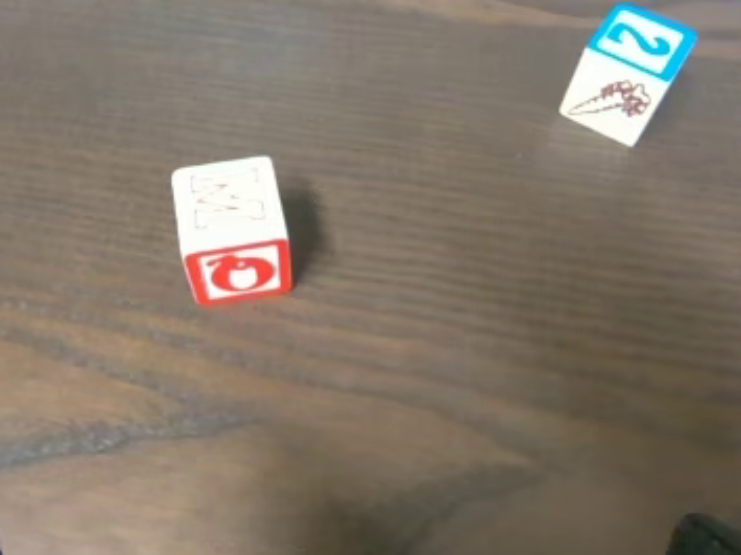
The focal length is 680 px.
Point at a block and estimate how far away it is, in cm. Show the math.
Location: (639, 49)
Opposite edges: (585, 48), (665, 94)
Size in the image = sqrt((665 - 585)**2 + (94 - 48)**2) = 92 px
Actual size ~ 3.0 cm
Distance from the camera = focal length * actual size / size in the image = 680 * 3.0 / 92 = 22.2 cm
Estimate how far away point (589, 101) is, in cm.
23.7
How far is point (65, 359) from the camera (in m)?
0.20
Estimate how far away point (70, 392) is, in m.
0.20
